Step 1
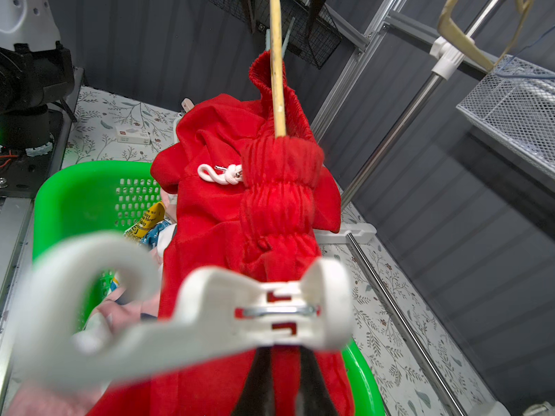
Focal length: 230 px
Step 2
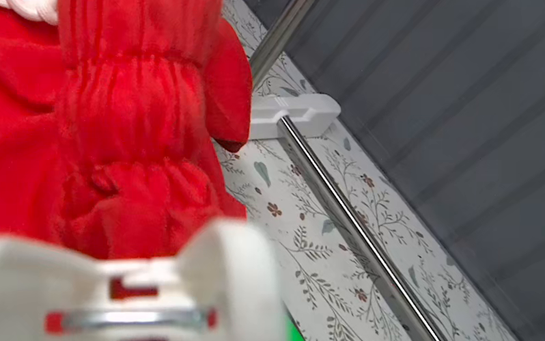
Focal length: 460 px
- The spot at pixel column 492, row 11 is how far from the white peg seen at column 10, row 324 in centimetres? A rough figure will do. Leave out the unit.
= 66
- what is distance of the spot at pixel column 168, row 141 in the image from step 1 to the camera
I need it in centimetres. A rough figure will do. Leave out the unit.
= 52
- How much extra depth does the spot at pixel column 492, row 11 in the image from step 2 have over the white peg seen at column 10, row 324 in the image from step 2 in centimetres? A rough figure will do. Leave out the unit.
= 55
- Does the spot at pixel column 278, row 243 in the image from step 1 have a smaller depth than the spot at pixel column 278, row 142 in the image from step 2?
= Yes
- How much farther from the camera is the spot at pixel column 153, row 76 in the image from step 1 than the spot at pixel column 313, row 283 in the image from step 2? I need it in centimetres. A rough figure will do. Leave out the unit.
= 16
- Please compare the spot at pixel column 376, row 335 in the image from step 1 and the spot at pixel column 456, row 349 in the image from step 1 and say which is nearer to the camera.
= spot at pixel column 376, row 335 in the image from step 1
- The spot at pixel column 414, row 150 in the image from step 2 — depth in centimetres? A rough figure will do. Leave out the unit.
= 70
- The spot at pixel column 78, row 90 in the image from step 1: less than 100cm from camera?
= Yes
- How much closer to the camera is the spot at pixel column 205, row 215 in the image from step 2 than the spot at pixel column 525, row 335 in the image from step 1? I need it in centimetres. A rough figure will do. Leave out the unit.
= 36
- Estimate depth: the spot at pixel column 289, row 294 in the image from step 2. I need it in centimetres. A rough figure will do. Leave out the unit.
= 43
